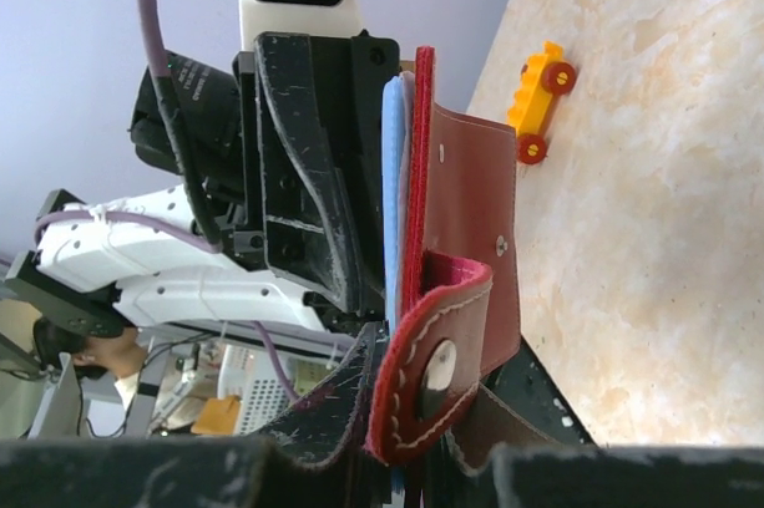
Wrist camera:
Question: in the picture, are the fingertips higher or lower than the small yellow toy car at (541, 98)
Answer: Lower

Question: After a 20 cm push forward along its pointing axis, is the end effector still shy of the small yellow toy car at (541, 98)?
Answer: Yes

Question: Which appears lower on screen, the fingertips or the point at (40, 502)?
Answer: The point at (40, 502)

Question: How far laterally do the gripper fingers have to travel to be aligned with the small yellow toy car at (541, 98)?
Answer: 11.1 cm right

